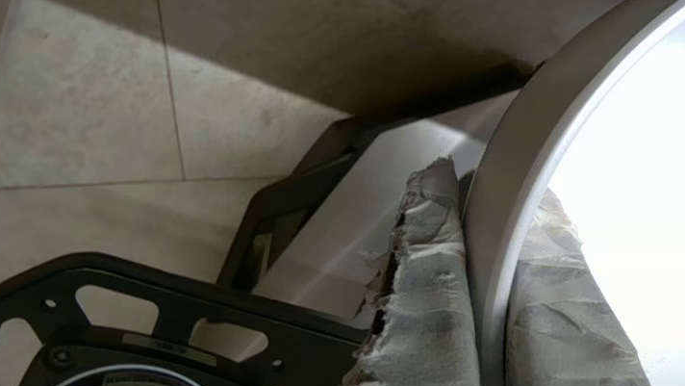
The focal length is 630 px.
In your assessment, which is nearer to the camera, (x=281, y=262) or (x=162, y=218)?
(x=281, y=262)

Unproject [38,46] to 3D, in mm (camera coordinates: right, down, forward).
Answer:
(-342, -165, 765)

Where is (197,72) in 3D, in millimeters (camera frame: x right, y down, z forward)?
(-170, -143, 784)

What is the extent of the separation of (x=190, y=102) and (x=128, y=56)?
84 millimetres

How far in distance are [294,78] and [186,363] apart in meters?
0.55

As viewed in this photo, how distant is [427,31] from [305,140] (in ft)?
0.68

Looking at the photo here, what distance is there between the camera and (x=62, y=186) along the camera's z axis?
830mm

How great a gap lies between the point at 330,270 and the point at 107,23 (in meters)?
0.40

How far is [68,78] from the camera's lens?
78.1cm

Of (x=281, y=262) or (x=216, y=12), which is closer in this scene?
(x=281, y=262)

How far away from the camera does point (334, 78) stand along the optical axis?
31.21 inches

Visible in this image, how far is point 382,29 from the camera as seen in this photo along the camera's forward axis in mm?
772

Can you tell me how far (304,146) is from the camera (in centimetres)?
82.6

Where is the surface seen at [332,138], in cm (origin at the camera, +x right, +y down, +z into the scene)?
(-0.9, -6.1, 71.6)

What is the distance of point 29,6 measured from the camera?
0.75 m

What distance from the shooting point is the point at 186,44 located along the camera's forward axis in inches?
30.36

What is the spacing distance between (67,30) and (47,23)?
2.1 cm

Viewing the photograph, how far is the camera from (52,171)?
822mm

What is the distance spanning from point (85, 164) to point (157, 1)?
0.22m

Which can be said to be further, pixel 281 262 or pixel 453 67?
pixel 453 67

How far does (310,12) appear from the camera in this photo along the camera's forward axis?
76.2 cm
